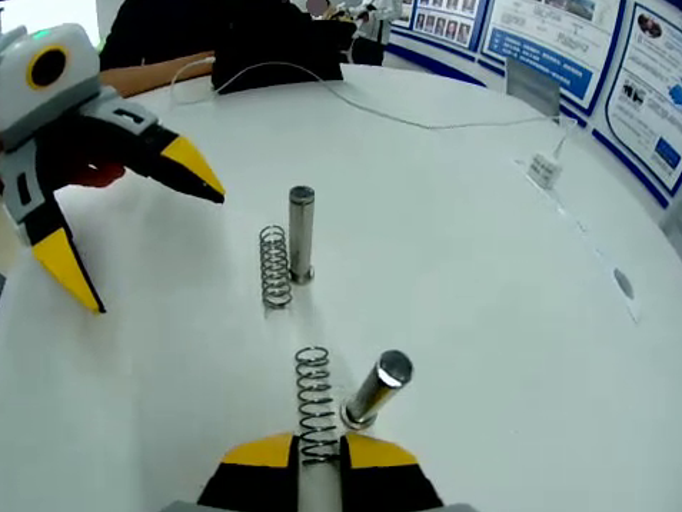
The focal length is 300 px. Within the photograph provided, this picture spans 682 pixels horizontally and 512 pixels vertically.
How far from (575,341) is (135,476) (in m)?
0.28

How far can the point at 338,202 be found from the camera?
227 millimetres

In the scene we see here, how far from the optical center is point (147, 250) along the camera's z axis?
0.571 ft

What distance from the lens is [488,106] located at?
571mm

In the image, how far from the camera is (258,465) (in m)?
0.07

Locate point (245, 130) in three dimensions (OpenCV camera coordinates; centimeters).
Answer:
(-10.3, -14.2, 30.5)

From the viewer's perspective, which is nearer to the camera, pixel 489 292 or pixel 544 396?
pixel 544 396

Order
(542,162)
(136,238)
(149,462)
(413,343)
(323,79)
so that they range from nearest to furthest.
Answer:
(149,462) < (413,343) < (136,238) < (542,162) < (323,79)

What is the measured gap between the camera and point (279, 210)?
0.21 metres

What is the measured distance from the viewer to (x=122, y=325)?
5.30 inches

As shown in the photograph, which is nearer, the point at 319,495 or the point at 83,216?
the point at 319,495

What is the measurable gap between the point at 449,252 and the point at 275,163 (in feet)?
0.54

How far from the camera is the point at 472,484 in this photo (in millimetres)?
103

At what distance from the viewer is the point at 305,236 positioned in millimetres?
147

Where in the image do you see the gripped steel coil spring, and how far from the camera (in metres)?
(312, 395), 0.128 metres

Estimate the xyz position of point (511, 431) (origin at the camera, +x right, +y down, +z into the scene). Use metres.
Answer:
(0.094, 0.089, 0.122)

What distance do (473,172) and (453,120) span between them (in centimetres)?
17.3

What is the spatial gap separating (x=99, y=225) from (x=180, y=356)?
151 millimetres
